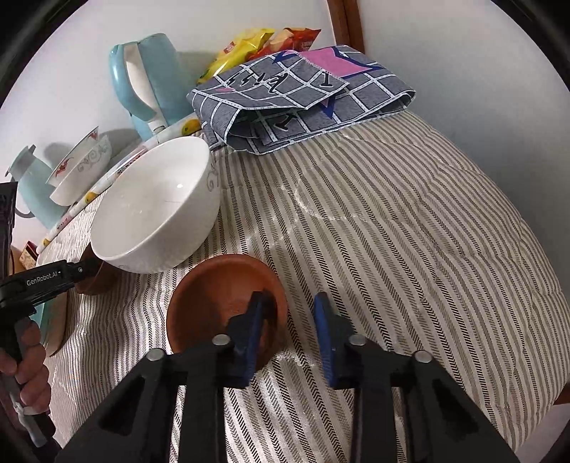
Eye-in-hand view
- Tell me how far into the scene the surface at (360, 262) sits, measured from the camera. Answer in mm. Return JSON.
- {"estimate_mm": 135}
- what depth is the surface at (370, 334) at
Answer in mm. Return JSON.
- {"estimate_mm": 111}
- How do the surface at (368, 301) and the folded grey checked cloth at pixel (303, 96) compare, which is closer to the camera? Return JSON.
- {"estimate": "surface at (368, 301)"}
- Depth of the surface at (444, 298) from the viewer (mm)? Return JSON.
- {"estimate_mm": 109}
